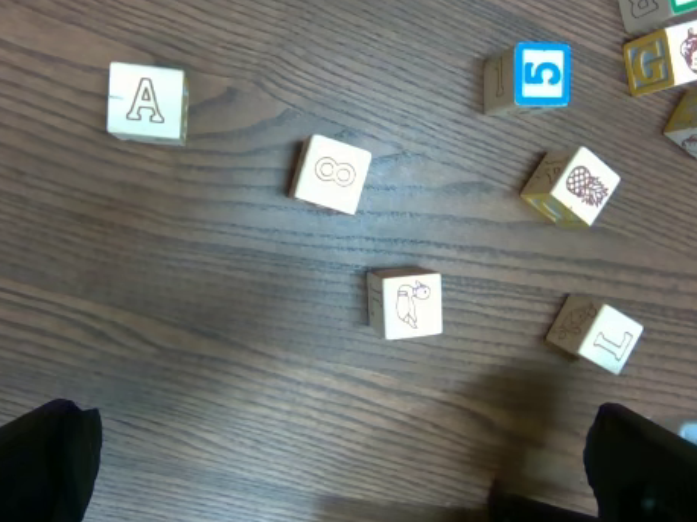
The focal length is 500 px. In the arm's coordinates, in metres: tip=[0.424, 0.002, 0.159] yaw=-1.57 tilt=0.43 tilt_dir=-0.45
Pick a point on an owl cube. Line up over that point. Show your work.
Owl cube: at (405, 305)
Spot straight below the gripper: (262, 297)
Offset right in the picture ≈ 0.067 m
Offset up in the picture ≈ 0.000 m
Picture right, in the arm's axes = (cos(yaw), sin(yaw)) = (cos(-1.57), sin(-1.57)) = (0.001, -1.000)
Picture up, in the arm's axes = (-sin(yaw), cos(yaw)) = (1.000, 0.001)
Move = offset right · picture right + offset up · picture up = 0.067 · (0.001, -1.000) + 0.000 · (1.000, 0.001) = (0.000, -0.067) m
Goal = tip + move = (0.424, 0.002) + (0.000, -0.067) = (0.424, -0.065) m
Distance to move = √(0.000² + (-0.067)²) = 0.067 m
Lined up to begin with (within 0.02 m)? 0.067 ≥ 0.02, so no
